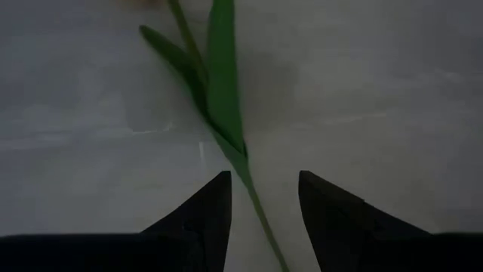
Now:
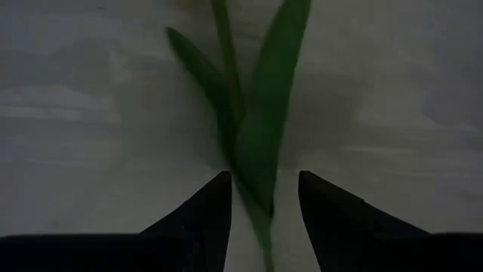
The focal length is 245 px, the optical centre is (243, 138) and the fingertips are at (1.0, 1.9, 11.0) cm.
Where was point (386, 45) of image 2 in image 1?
[305, 15]
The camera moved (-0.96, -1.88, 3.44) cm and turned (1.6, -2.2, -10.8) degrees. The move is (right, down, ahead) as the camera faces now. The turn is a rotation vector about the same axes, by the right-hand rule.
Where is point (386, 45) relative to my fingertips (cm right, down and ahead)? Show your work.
Same point in image 1: (305, 15)
Lens distortion: small
With the camera's turn undone = (305, 15) rotated by (-1.6, 2.2, 10.8) degrees = (336, 37)
Disparity in x = 336 − 386 = -50 px
Pixels from centre = 336 − 243 = 93 px
Depth = (focal length × move right − pixels from centre × move ahead) / disparity = (245 × (-0.96) − 93 × 3.44) / (-50) = (-235.2 − 319.92) / (-50) = -555.12 / (-50) = 11.1 cm
Right of the camera = (x − centre x) × depth / focal length = (386 − 243) × 11.1 / 245 = 6.5 cm
Down from the camera = (y − centre y) × depth / focal length = (45 − 138) × 11.1 / 245 = -4.2 cm
Offset = (right, down, depth) − fingertips = (6.5, -4.2, 11.1) − (1.0, 1.9, 11.0) = (5.5, -6.1, 0.1) cm
Would the fingertips close on that exact spot? no
